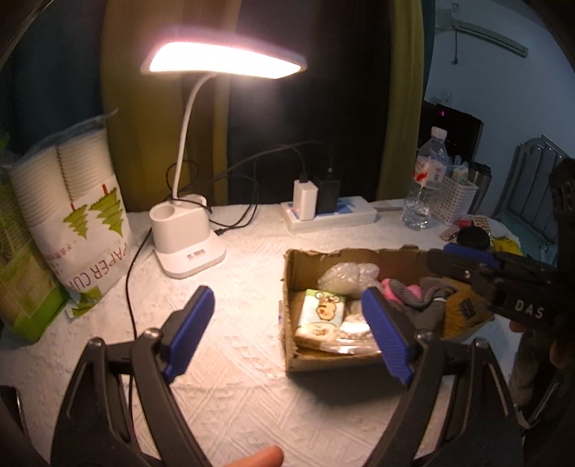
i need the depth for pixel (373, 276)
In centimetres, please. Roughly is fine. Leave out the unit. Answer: 24
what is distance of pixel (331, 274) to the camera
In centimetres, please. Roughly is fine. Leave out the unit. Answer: 24
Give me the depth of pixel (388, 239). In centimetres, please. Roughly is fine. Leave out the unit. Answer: 39
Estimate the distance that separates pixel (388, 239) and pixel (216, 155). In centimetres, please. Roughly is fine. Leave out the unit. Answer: 42
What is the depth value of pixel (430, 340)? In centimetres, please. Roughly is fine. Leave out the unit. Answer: 7
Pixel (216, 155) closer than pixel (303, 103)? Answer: yes
